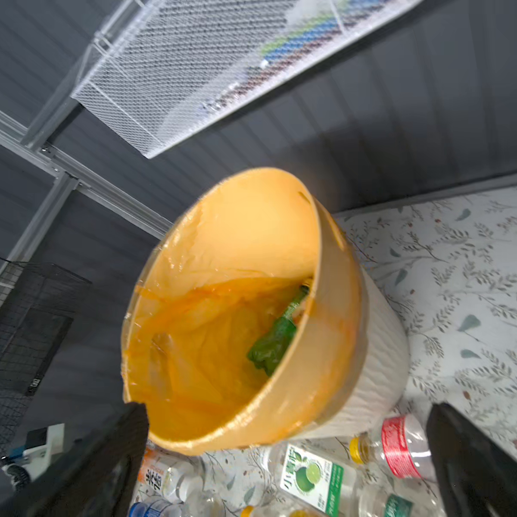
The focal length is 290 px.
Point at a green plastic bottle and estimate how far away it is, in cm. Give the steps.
Location: (277, 340)
Endpoints: (257, 368), (306, 287)
Apparent span = sqrt((306 - 257)^2 + (368 - 287)^2) = 95 px
Actual span: about 15.0 cm
Distance = focal length * actual span / apparent span = 290 * 15.0 / 95 = 45.8 cm
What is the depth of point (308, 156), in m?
0.532
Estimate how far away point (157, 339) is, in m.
0.354
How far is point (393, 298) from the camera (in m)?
0.479
